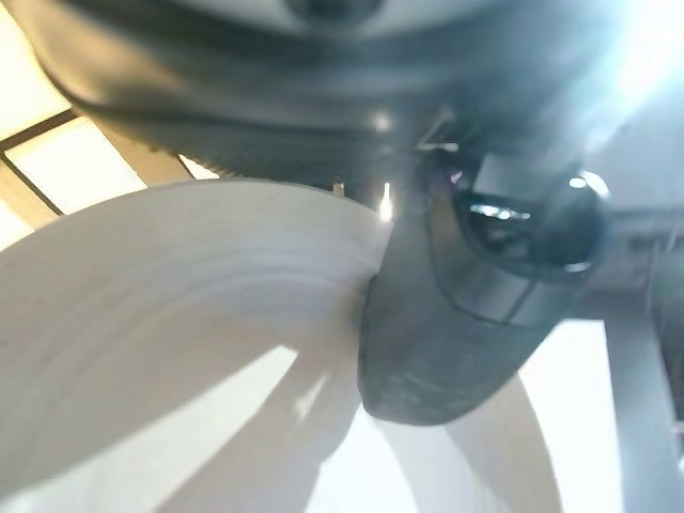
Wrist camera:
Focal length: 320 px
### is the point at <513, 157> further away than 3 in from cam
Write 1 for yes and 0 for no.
0

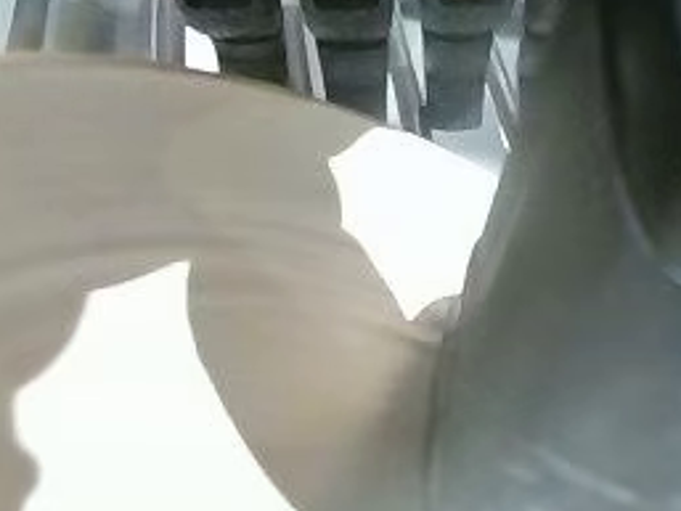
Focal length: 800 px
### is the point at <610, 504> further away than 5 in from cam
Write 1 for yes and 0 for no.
0

